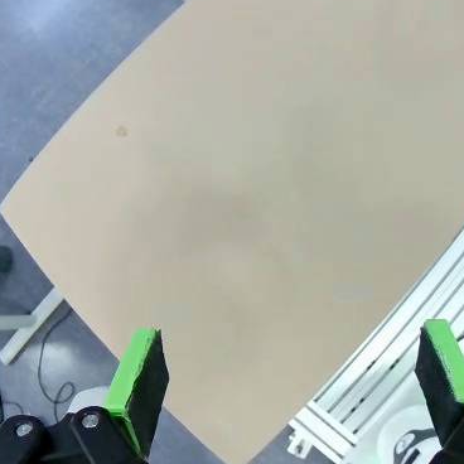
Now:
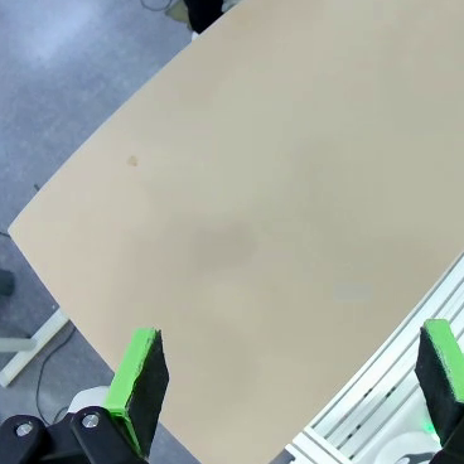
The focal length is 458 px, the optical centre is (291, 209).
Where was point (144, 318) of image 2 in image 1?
[139, 295]
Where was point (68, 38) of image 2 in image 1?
[59, 8]
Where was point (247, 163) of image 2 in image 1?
[242, 130]
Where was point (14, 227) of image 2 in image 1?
[4, 206]
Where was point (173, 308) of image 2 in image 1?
[168, 284]
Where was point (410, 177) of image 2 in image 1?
[412, 142]
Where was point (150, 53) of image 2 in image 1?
[143, 20]
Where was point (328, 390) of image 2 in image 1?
[330, 366]
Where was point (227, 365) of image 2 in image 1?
[226, 341]
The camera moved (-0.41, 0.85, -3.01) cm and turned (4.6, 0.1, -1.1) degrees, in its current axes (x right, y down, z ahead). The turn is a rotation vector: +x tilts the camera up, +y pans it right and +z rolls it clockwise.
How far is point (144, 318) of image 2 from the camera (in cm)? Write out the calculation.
In image 1: (139, 295)
Lens distortion: too large to triangulate
Depth by eye: about 67.4 cm
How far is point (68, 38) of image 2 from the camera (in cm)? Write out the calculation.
In image 1: (59, 8)
Lens distortion: too large to triangulate
Depth by eye: about 192.0 cm
